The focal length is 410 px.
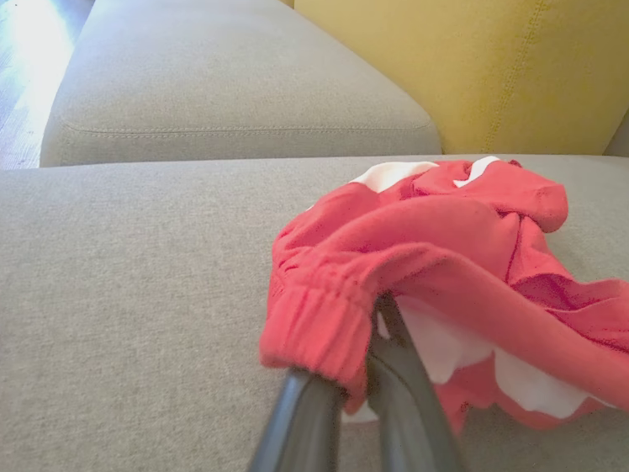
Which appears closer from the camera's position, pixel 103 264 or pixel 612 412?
pixel 612 412

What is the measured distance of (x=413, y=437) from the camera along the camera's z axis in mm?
61

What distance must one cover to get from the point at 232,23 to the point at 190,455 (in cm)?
90.3

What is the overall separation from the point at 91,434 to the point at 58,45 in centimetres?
222.4

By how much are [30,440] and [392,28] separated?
2.886 ft

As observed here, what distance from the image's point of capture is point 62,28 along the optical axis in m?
2.140

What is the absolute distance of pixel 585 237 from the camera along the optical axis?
0.314m

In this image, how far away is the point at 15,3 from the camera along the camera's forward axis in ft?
8.038

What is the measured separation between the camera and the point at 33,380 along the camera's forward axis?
18.4 centimetres

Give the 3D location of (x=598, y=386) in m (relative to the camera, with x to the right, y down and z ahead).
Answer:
(0.102, 0.054, 0.135)

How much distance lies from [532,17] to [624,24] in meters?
0.157

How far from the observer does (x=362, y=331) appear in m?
0.075

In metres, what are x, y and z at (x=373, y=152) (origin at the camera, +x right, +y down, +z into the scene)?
(0.088, -0.122, 0.603)

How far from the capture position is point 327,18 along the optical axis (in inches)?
45.68

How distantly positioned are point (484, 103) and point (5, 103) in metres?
1.433

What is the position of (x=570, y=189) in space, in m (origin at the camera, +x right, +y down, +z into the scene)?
(0.259, -0.047, 0.393)

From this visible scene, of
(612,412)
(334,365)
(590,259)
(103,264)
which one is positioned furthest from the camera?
(590,259)

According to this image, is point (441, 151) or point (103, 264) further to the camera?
point (441, 151)

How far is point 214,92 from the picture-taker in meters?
0.570

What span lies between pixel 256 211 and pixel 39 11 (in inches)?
109.60

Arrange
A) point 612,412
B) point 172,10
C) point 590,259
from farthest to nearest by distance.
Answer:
point 172,10 → point 590,259 → point 612,412

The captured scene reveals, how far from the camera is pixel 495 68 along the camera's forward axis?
0.589 meters

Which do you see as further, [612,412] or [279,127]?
[279,127]
